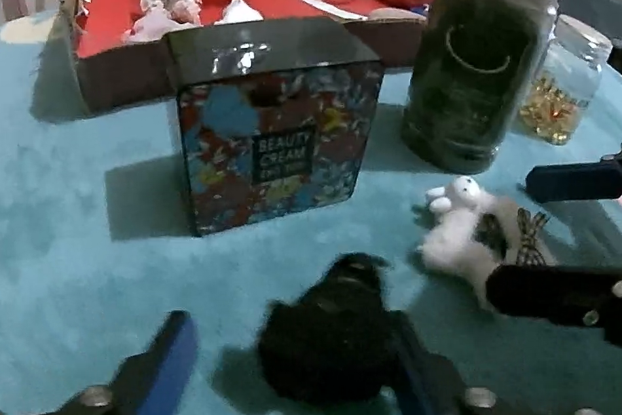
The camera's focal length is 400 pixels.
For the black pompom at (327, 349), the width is 37 mm.
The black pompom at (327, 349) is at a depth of 98 mm.
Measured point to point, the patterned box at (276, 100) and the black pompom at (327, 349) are 72 mm apart.
